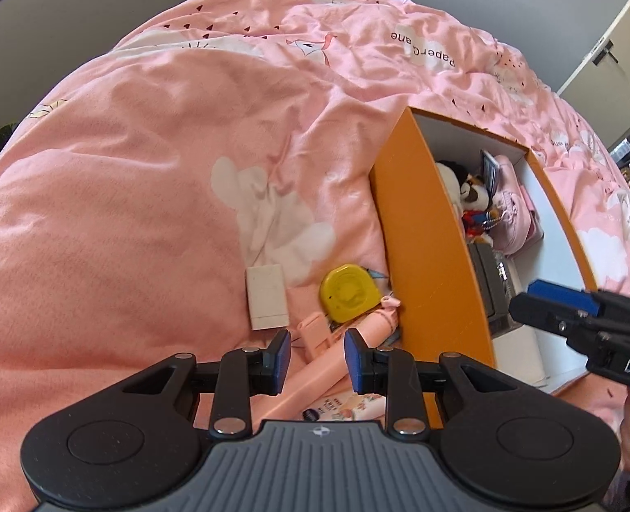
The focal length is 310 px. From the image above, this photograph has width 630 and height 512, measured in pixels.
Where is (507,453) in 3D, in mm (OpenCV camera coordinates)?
(39, 40, 43)

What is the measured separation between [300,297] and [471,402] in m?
0.228

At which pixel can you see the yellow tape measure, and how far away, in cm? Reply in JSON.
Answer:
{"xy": [349, 292], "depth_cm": 28.9}

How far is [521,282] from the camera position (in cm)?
36.0

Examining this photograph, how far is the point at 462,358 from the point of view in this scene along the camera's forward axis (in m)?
0.090

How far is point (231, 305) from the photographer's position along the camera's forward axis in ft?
0.790

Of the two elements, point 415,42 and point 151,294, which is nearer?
point 151,294

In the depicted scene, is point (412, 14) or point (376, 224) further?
point (412, 14)

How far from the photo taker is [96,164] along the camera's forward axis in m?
0.164

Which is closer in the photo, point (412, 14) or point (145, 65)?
point (145, 65)

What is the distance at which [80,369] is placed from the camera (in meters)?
0.117

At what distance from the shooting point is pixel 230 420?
0.201 feet

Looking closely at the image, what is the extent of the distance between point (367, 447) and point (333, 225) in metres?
0.264

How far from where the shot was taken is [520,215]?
0.993 feet

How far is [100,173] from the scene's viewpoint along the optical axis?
0.534 ft

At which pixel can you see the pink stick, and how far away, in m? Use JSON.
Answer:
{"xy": [319, 379], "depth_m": 0.236}

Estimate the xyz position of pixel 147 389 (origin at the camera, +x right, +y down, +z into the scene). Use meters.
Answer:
(-0.050, 0.039, 0.074)

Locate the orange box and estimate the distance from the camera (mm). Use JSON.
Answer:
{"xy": [434, 252], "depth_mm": 241}

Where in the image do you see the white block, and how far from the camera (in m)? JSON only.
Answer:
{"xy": [267, 297], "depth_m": 0.259}

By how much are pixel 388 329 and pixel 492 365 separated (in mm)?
120
